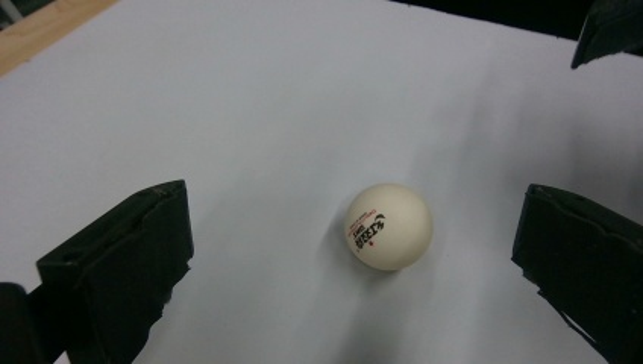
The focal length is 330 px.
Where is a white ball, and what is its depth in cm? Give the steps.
Position in the image: (388, 220)
Edges: (345, 226), (431, 226)
Size in pixels = 431 - 345 = 86 px
Real size ≈ 3.8 cm
Distance from the camera = focal length * real size / size in pixels = 330 * 3.8 / 86 = 14.6 cm
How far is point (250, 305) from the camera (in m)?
0.153
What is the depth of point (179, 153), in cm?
20.4
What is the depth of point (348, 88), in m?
0.238
